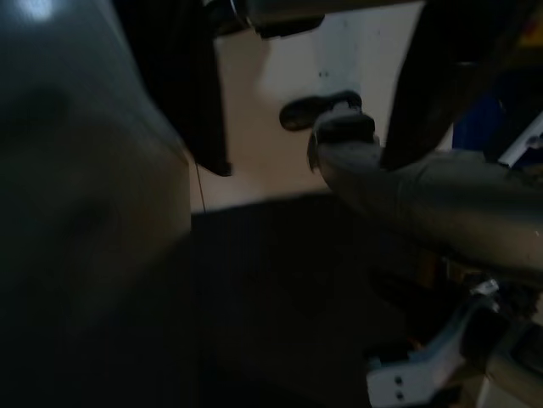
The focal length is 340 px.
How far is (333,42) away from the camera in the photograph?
725 millimetres

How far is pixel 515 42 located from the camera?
0.066 m

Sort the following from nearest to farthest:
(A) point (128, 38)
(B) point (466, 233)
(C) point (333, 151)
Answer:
1. (A) point (128, 38)
2. (B) point (466, 233)
3. (C) point (333, 151)

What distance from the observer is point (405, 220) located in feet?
0.951

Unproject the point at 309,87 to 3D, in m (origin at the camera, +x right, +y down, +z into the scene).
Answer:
(0.081, -0.276, 0.746)

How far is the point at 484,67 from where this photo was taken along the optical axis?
0.231 ft

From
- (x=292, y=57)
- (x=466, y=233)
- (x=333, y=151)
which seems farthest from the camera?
(x=292, y=57)

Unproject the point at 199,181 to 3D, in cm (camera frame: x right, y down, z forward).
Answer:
(-17.1, -7.1, 78.7)

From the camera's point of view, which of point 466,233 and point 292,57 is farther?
point 292,57

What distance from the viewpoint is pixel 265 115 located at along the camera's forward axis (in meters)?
0.744

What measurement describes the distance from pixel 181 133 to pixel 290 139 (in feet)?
2.332

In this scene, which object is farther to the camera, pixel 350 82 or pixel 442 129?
pixel 350 82

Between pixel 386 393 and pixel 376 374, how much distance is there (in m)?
0.021

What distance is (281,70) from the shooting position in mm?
712

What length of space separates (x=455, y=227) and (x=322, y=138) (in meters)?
0.264

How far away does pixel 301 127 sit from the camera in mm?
766

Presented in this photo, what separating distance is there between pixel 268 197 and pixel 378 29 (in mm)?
455

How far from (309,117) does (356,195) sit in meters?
0.437

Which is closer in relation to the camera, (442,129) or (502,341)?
(442,129)

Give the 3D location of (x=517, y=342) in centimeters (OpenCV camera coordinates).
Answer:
(19.7, 10.4, 26.8)

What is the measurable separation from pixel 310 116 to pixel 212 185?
279mm

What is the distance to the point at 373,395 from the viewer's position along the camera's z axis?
0.292 meters

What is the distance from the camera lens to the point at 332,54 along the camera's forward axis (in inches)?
28.88
